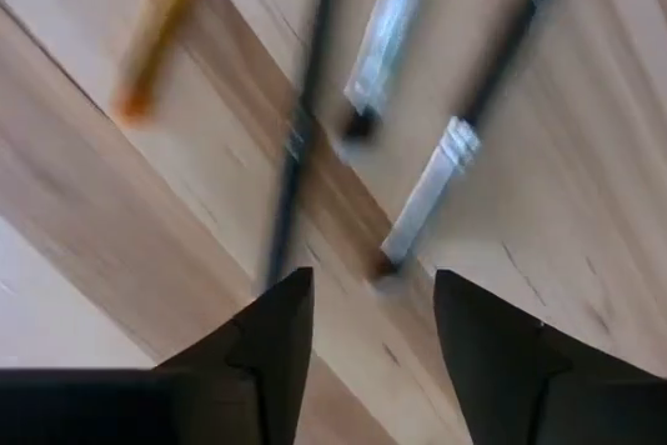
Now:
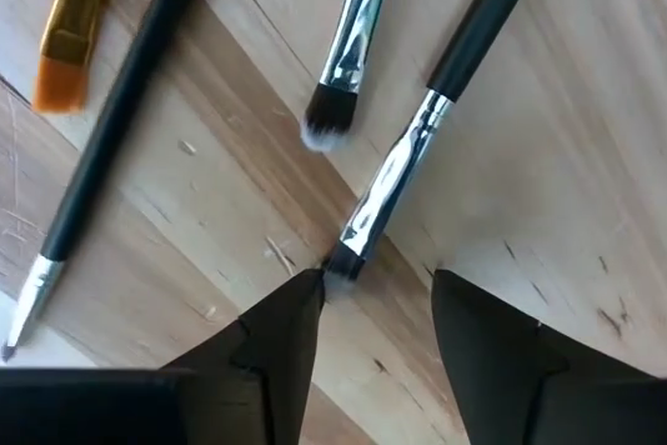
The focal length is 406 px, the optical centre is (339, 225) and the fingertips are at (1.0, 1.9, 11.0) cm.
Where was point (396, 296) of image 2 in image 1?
[411, 296]
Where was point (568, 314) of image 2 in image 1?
[561, 310]
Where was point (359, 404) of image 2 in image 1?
[376, 397]
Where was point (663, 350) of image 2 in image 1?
[647, 345]
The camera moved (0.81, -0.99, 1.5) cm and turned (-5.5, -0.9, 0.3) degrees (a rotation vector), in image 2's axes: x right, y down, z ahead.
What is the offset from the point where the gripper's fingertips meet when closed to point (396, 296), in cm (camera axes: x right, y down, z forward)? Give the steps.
Match in image 1: (411, 296)
Lens distortion: small
Corrected for the turn = (411, 296) rotated by (5.5, 0.9, -0.3) degrees = (417, 256)
Shift in y = 256 − 296 = -40 px
Pixels from centre = 256 − 225 = 31 px
Depth = (focal length × move down − pixels from centre × move ahead) / shift = (406 × (-0.99) − 31 × 1.5) / (-40) = (-401.94 − 46.5) / (-40) = -448.44 / (-40) = 11.2 cm
Right of the camera = (x − centre x) × depth / focal length = (396 − 339) × 11.2 / 406 = 1.6 cm
Down from the camera = (y − centre y) × depth / focal length = (296 − 225) × 11.2 / 406 = 2.0 cm
From the fingertips = (right, down, depth) − fingertips = (1.6, 2.0, 11.2) − (1.0, 1.9, 11.0) = (0.6, 0.1, 0.2) cm
Between the fingers? yes
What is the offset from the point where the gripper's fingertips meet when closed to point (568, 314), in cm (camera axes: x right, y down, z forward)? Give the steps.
Match in image 1: (561, 310)
Lens distortion: small
Corrected for the turn = (561, 310) rotated by (5.5, 0.9, -0.3) degrees = (566, 269)
Shift in y = 269 − 314 = -45 px
Pixels from centre = 269 − 225 = 44 px
Depth = (focal length × move down − pixels from centre × move ahead) / shift = (406 × (-0.99) − 44 × 1.5) / (-45) = (-401.94 − 66) / (-45) = -467.94 / (-45) = 10.4 cm
Right of the camera = (x − centre x) × depth / focal length = (568 − 339) × 10.4 / 406 = 5.9 cm
Down from the camera = (y − centre y) × depth / focal length = (314 − 225) × 10.4 / 406 = 2.3 cm
From the fingertips = (right, down, depth) − fingertips = (5.9, 2.3, 10.4) − (1.0, 1.9, 11.0) = (4.9, 0.4, -0.6) cm
Between the fingers? maybe
